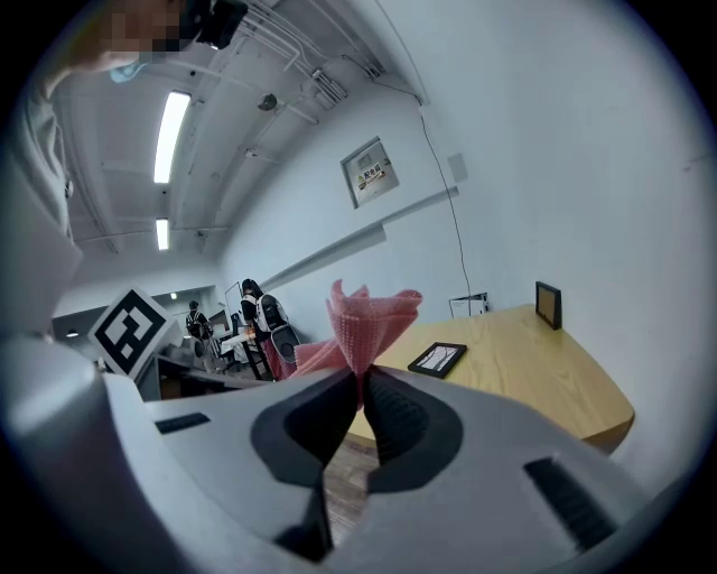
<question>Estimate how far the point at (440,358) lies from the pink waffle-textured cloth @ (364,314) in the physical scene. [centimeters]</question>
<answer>44 centimeters.</answer>
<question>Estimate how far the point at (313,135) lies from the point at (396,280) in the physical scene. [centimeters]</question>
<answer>194 centimeters.</answer>
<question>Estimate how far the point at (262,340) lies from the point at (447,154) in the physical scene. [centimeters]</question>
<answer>254 centimeters.</answer>
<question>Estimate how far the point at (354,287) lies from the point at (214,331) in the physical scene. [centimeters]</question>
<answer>421 centimeters.</answer>
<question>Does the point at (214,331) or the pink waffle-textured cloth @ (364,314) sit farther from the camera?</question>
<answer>The point at (214,331).</answer>
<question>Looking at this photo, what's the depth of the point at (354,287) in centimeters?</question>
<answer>176 centimeters.</answer>
